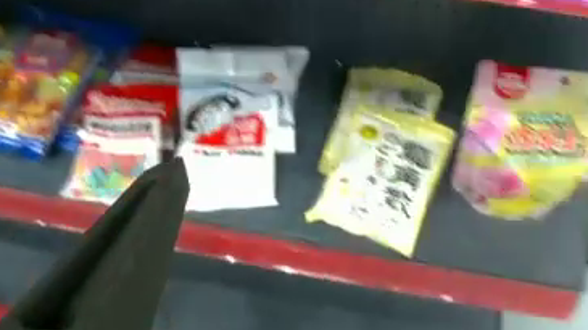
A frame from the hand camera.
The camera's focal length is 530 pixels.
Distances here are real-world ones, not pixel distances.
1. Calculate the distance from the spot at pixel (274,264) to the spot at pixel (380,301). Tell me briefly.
It comes to 424 millimetres.
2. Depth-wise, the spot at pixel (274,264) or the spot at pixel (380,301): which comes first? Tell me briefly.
The spot at pixel (274,264) sits closer.
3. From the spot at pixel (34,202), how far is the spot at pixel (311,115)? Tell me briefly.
Looks like 371 millimetres.
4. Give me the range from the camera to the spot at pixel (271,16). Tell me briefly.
It's about 757 millimetres away.
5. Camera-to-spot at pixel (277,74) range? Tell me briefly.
730 millimetres, roughly.
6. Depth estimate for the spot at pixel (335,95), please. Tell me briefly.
Close to 772 millimetres.
